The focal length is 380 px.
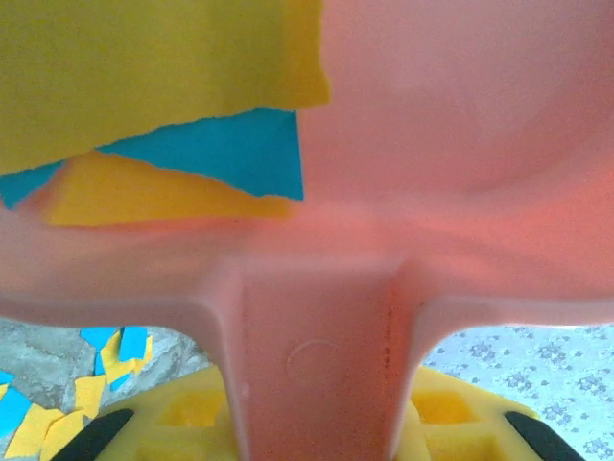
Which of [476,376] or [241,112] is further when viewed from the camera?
[476,376]

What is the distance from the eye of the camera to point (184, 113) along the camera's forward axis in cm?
7.1

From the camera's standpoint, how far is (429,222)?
0.07 meters

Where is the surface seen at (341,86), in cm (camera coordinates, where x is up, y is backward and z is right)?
(2.7, -7.0, 0.5)

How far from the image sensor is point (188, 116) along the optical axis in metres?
0.07

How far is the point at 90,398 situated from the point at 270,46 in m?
0.52

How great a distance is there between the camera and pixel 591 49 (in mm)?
65

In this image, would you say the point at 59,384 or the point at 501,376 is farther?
the point at 501,376

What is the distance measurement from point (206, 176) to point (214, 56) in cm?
2.2

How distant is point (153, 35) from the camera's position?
6.6cm

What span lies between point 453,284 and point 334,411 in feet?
0.10

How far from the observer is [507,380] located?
0.73 m

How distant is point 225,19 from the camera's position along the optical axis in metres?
0.07

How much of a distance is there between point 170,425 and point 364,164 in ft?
0.19

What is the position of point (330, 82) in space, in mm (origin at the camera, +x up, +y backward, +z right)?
(27, -69, 3)

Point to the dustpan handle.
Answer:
(317, 365)

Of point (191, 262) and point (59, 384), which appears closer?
point (191, 262)

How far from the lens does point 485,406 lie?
65mm
